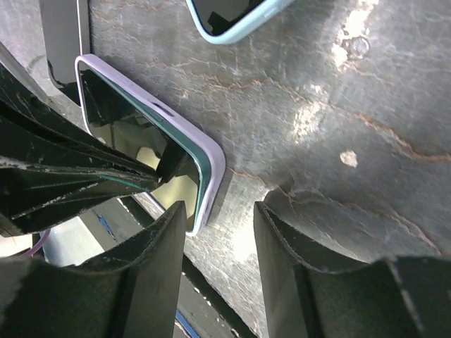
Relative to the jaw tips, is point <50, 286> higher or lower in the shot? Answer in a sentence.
Point <50, 286> is lower in the shot.
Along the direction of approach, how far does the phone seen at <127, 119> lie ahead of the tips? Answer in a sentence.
Only counting the approach direction, the phone seen at <127, 119> is forward of the fingertip plane by 71 mm.
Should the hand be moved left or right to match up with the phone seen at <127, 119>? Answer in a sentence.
The side of the gripper that the phone seen at <127, 119> is on is the left.
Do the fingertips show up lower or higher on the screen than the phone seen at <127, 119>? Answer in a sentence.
The fingertips are lower in the picture.
